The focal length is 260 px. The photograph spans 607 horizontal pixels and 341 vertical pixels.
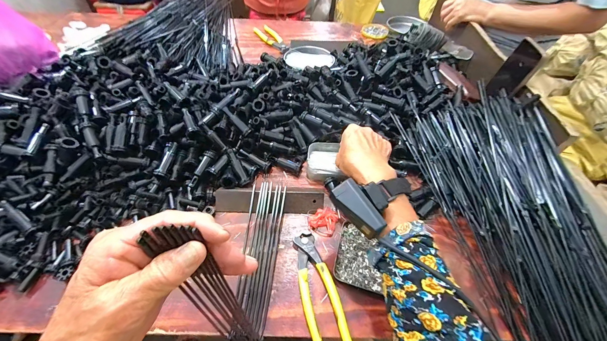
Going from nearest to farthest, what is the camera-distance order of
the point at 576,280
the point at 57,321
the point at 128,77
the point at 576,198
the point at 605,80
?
the point at 57,321, the point at 576,280, the point at 576,198, the point at 128,77, the point at 605,80

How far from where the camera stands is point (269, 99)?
511 millimetres

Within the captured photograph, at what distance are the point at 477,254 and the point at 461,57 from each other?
1.659 feet

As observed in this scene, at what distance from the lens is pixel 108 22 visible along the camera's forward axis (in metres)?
0.815

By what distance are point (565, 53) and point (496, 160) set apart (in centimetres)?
119.9

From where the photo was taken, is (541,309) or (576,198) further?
(576,198)

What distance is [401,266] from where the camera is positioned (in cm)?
26.9

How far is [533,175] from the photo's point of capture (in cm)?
39.8

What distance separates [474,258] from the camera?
0.383 m

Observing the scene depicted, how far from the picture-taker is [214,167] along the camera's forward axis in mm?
429

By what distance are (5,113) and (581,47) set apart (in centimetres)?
181.9

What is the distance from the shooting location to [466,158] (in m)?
0.438

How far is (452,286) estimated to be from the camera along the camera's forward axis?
0.824ft

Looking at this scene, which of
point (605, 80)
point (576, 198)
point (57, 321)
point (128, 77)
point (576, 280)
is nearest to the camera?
point (57, 321)

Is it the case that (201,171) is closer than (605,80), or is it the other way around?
(201,171)

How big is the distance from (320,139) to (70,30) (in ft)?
2.839

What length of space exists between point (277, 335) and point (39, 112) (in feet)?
1.670

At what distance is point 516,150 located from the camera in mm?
423

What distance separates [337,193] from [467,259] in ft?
0.809

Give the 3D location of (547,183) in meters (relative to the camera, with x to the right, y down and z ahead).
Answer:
(0.369, 0.020, 0.386)

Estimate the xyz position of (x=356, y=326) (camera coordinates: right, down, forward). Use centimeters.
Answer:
(6.9, 20.0, 32.8)

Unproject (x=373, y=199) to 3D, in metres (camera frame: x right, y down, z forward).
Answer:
(0.080, 0.034, 0.294)

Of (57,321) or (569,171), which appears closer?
(57,321)
